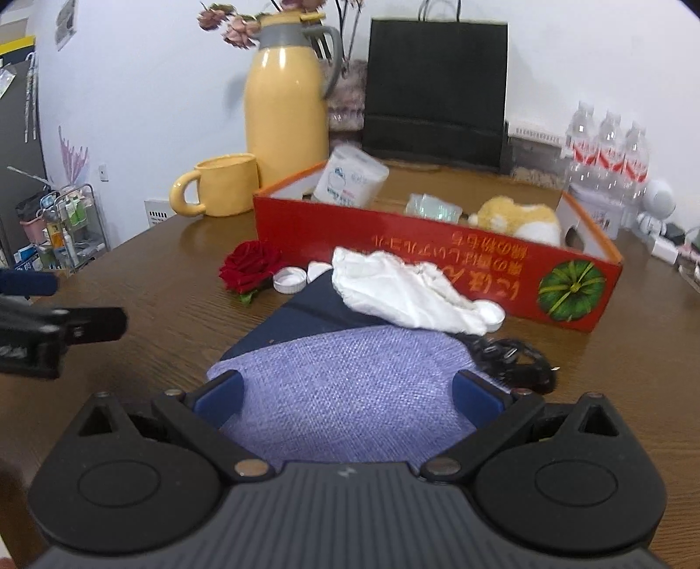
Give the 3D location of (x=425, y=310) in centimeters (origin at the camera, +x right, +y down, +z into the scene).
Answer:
(4.8, 1.1, 20.3)

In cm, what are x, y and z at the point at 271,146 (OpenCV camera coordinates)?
(-12.0, -22.6, 46.0)

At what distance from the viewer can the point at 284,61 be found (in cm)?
40.0

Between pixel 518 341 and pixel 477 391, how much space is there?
0.271 ft

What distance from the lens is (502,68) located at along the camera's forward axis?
1.281 ft

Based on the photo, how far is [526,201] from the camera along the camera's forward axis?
0.393m

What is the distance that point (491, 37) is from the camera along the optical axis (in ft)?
1.218

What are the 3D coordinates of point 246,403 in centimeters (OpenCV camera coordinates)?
(-4.9, 5.3, 14.5)

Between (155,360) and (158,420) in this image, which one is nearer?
(158,420)

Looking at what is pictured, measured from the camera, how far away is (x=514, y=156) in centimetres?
46.4

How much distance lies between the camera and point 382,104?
522 millimetres

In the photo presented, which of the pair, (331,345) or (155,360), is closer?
(331,345)

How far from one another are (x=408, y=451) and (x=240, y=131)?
89.6 cm

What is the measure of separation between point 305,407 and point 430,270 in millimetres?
140

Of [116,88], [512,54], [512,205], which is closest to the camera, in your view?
[512,205]

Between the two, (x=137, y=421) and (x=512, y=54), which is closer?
(x=137, y=421)

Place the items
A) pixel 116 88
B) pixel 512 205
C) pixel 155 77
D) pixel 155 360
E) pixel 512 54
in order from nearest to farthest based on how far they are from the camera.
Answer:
pixel 155 360 → pixel 512 205 → pixel 512 54 → pixel 155 77 → pixel 116 88

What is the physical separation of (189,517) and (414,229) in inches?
9.22

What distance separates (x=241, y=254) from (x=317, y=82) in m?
0.336

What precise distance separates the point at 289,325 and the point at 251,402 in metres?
0.064

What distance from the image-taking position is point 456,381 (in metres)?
0.132

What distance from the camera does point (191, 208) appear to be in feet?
1.396

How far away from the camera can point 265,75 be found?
40.7cm
